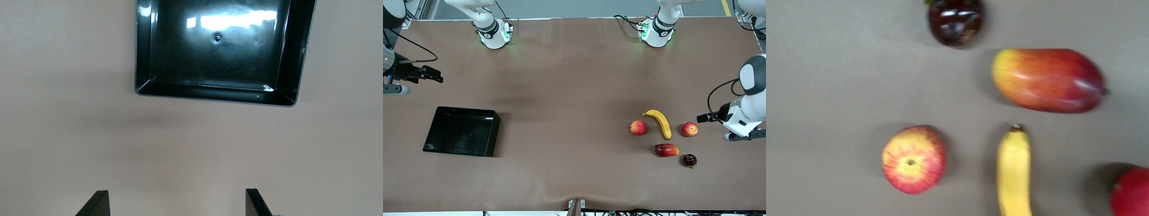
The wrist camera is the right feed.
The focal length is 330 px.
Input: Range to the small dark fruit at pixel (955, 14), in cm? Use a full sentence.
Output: The z-distance from the camera to the small dark fruit at pixel (955, 14) is 32.8 centimetres.
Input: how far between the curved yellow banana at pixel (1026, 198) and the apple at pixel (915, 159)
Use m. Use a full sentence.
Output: The straight-line distance between the curved yellow banana at pixel (1026, 198) and the apple at pixel (915, 159) is 0.139 metres.
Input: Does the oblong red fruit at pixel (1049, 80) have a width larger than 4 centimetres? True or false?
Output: True.
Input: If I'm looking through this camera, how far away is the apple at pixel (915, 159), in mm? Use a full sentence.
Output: Relative to the camera, the apple at pixel (915, 159) sits at a depth of 355 millimetres.
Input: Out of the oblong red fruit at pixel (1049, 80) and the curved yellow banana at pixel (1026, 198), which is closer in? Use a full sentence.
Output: Of the oblong red fruit at pixel (1049, 80) and the curved yellow banana at pixel (1026, 198), the camera is closer to the oblong red fruit.
